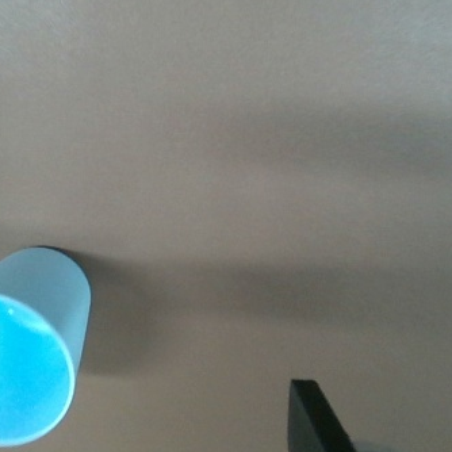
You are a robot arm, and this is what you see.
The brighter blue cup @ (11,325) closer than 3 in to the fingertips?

no

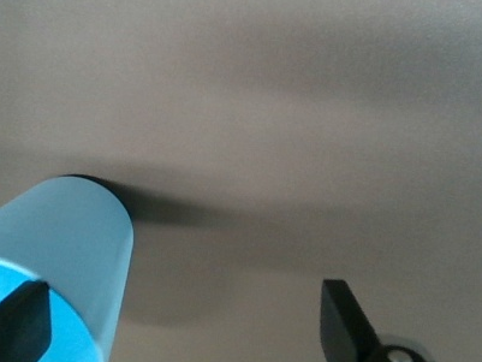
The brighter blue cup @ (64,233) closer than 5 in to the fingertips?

yes

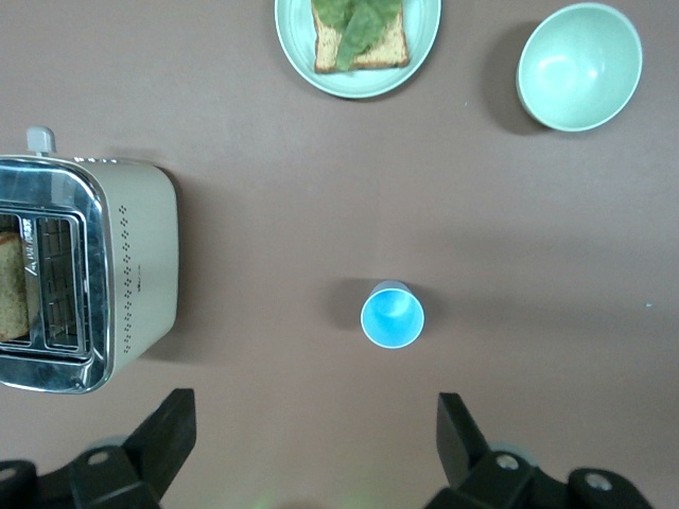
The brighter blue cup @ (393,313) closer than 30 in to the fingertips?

yes

